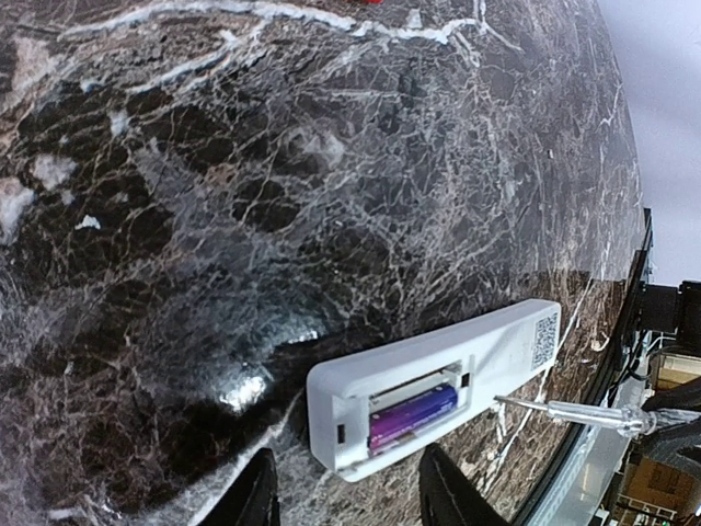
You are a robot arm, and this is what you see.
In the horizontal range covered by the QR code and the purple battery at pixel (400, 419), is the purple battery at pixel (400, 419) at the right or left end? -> left
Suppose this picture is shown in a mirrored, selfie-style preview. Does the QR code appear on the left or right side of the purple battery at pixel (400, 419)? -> left
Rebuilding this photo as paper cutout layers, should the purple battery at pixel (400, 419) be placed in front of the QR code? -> yes
